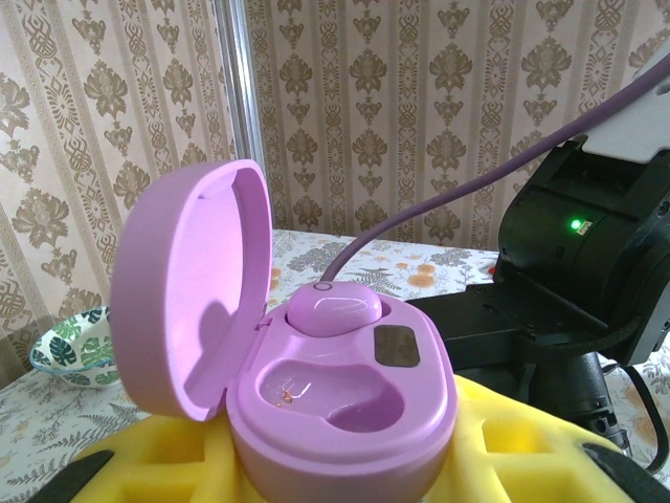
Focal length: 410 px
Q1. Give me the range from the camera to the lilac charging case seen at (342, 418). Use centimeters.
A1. It's 6.7 centimeters away.

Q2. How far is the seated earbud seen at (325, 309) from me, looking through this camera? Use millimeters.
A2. Roughly 87 millimeters from the viewpoint.

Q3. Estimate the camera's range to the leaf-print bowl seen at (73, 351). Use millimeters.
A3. 468 millimeters from the camera.

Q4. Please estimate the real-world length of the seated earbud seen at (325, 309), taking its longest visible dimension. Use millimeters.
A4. 21 millimeters, roughly.

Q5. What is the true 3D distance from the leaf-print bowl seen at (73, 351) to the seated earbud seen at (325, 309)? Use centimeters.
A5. I get 49.8 centimeters.

